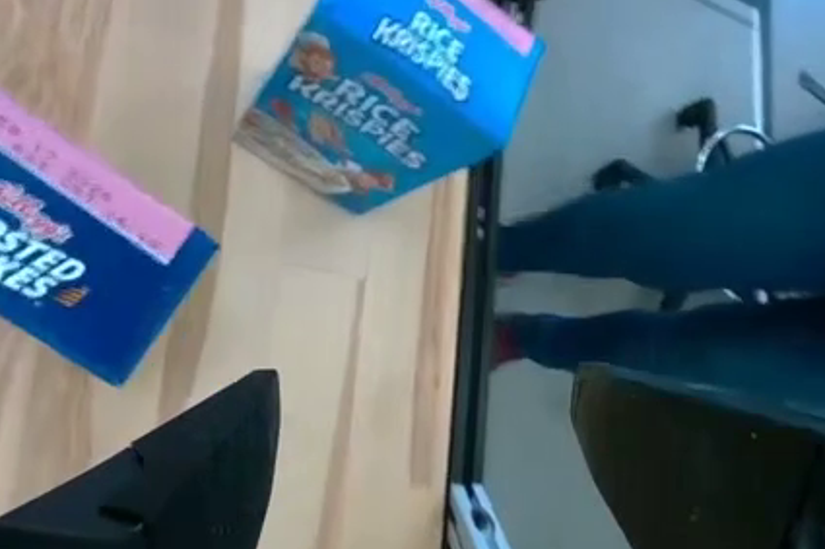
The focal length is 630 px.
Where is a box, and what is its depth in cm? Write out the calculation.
Pixel: (385, 109)
Edges: (302, 28), (497, 148)
Apparent span = √((497 - 302)² + (148 - 28)²) = 229 px
Actual span ≈ 7.0 cm
Distance from the camera = focal length × actual span / apparent span = 630 × 7.0 / 229 = 19.3 cm
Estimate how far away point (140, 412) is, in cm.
26.6
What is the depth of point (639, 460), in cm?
8.5
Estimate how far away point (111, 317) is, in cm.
14.8
